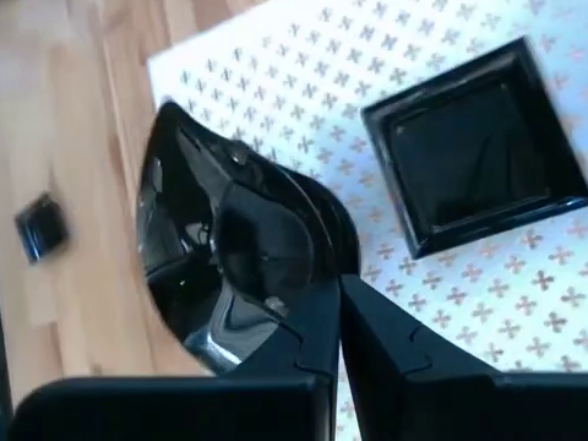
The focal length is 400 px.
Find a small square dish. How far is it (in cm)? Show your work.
Pixel: (475, 146)
Endpoints: (391, 194), (556, 120)
Size in the image = √((556 − 391)² + (194 − 120)²) = 181 px
True size ≈ 6.2 cm
Depth = focal length × true size ÷ size in the image = 400 × 6.2 ÷ 181 = 13.7 cm
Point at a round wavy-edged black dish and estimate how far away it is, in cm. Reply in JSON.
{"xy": [217, 265], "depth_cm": 14.6}
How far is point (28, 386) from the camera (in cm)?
46.3
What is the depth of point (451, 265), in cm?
16.3
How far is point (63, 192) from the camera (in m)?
0.454
